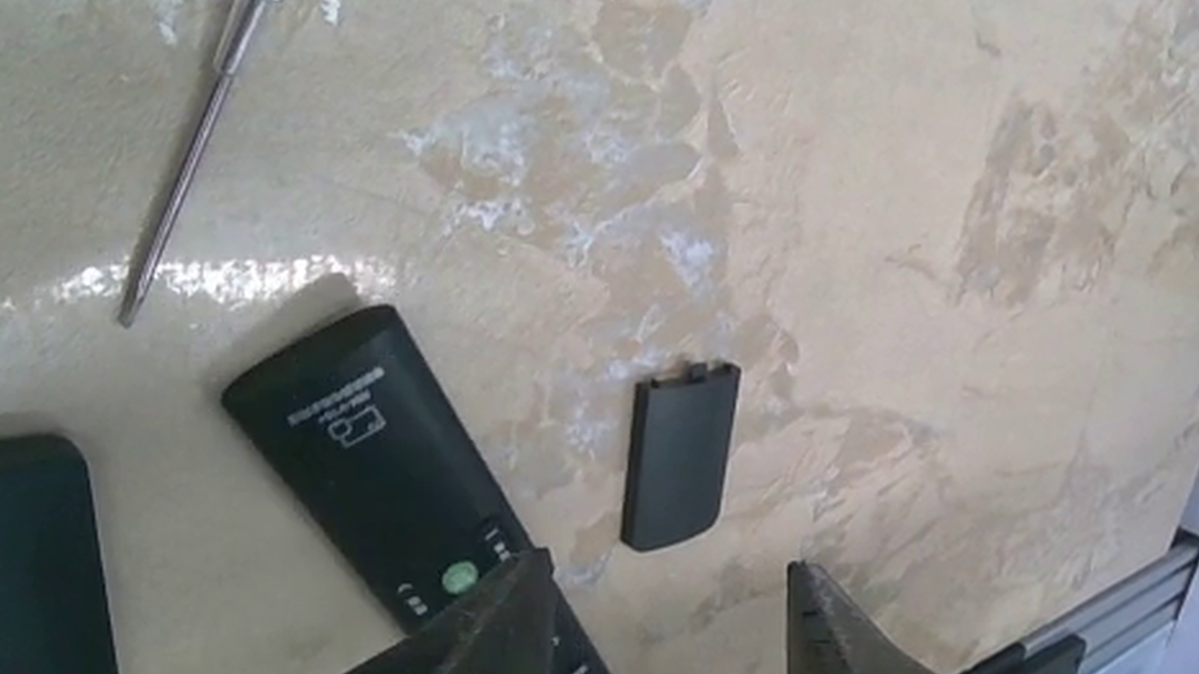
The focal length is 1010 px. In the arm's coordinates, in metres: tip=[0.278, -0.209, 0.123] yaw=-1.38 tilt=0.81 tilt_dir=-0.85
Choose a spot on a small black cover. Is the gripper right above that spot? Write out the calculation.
Small black cover: at (685, 412)
Going straight down, the gripper lands at: (367, 368)
Error right in the picture ≈ 0.099 m
Error up in the picture ≈ -0.049 m
Picture right, in the arm's axes = (cos(yaw), sin(yaw)) = (cos(-1.38), sin(-1.38)) = (0.190, -0.982)
Picture up, in the arm's axes = (-sin(yaw), cos(yaw)) = (0.982, 0.190)
Move = error right × picture right + error up × picture up = 0.099 × (0.190, -0.982) + (-0.049) × (0.982, 0.190) = (-0.029, -0.107) m
New position = tip + move = (0.278, -0.209) + (-0.029, -0.107) = (0.249, -0.316) m
Distance to move = √((-0.029)² + (-0.107)²) = 0.111 m
Lined up (within 0.02 m)? 0.111 ≥ 0.02, so no
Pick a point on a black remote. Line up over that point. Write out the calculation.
Black remote: at (348, 412)
Going straight down, the gripper lands at: (367, 368)
Error right in the picture ≈ -0.006 m
Error up in the picture ≈ -0.008 m
Picture right, in the arm's axes = (cos(yaw), sin(yaw)) = (cos(-1.38), sin(-1.38)) = (0.190, -0.982)
Picture up, in the arm's axes = (-sin(yaw), cos(yaw)) = (0.982, 0.190)
Move = error right × picture right + error up × picture up = -0.006 × (0.190, -0.982) + (-0.008) × (0.982, 0.190) = (-0.009, 0.004) m
New position = tip + move = (0.278, -0.209) + (-0.009, 0.004) = (0.269, -0.205) m
Distance to move = √((-0.009)² + 0.004²) = 0.010 m
Already lined up (within 0.02 m)? 0.010 < 0.02, so yes
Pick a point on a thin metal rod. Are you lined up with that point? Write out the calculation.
Thin metal rod: at (142, 271)
Going straight down, the gripper lands at: (367, 368)
Error right in the picture ≈ -0.035 m
Error up in the picture ≈ 0.026 m
Picture right, in the arm's axes = (cos(yaw), sin(yaw)) = (cos(-1.38), sin(-1.38)) = (0.190, -0.982)
Picture up, in the arm's axes = (-sin(yaw), cos(yaw)) = (0.982, 0.190)
Move = error right × picture right + error up × picture up = -0.035 × (0.190, -0.982) + 0.026 × (0.982, 0.190) = (0.019, 0.039) m
New position = tip + move = (0.278, -0.209) + (0.019, 0.039) = (0.297, -0.170) m
Distance to move = √(0.019² + 0.039²) = 0.043 m
Lined up (within 0.02 m)? 0.043 ≥ 0.02, so no
